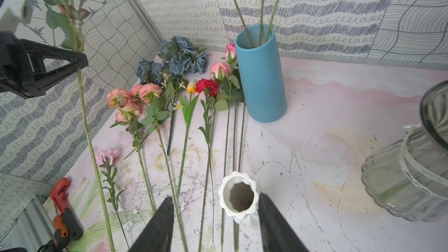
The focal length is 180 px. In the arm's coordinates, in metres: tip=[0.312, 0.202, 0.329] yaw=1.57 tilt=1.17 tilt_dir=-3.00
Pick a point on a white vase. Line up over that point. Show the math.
White vase: pixel (240, 189)
Going straight down, the gripper lands at: (269, 244)
Error right in the picture ≈ -0.015 m
Error up in the picture ≈ 0.048 m
Picture right, in the arm's axes = (cos(yaw), sin(yaw)) = (cos(1.57), sin(1.57)) = (0.001, 1.000)
Picture up, in the arm's axes = (-sin(yaw), cos(yaw)) = (-1.000, 0.001)
Move = error right × picture right + error up × picture up = -0.015 × (0.001, 1.000) + 0.048 × (-1.000, 0.001) = (-0.048, -0.015) m
New position = tip + move = (0.312, 0.202) + (-0.048, -0.015) = (0.264, 0.187) m
Distance to move = √((-0.048)² + (-0.015)²) = 0.050 m
Lined up before moving (within 0.02 m)? 0.050 ≥ 0.02, so no
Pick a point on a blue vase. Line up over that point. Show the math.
Blue vase: pixel (261, 71)
Going straight down, the gripper lands at: (269, 244)
Error right in the picture ≈ 0.044 m (measured parallel to the ground, though from here the point appears left of the landing spot)
Error up in the picture ≈ 0.227 m
Picture right, in the arm's axes = (cos(yaw), sin(yaw)) = (cos(1.57), sin(1.57)) = (0.001, 1.000)
Picture up, in the arm's axes = (-sin(yaw), cos(yaw)) = (-1.000, 0.001)
Move = error right × picture right + error up × picture up = 0.044 × (0.001, 1.000) + 0.227 × (-1.000, 0.001) = (-0.227, 0.044) m
New position = tip + move = (0.312, 0.202) + (-0.227, 0.044) = (0.085, 0.246) m
Distance to move = √((-0.227)² + 0.044²) = 0.231 m
Lined up before moving (within 0.02 m)? 0.231 ≥ 0.02, so no
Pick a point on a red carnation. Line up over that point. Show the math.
Red carnation: pixel (204, 84)
Going straight down, the gripper lands at: (269, 244)
Error right in the picture ≈ -0.111 m
Error up in the picture ≈ 0.344 m
Picture right, in the arm's axes = (cos(yaw), sin(yaw)) = (cos(1.57), sin(1.57)) = (0.001, 1.000)
Picture up, in the arm's axes = (-sin(yaw), cos(yaw)) = (-1.000, 0.001)
Move = error right × picture right + error up × picture up = -0.111 × (0.001, 1.000) + 0.344 × (-1.000, 0.001) = (-0.344, -0.111) m
New position = tip + move = (0.312, 0.202) + (-0.344, -0.111) = (-0.032, 0.091) m
Distance to move = √((-0.344)² + (-0.111)²) = 0.361 m
Lined up before moving (within 0.02 m)? 0.361 ≥ 0.02, so no
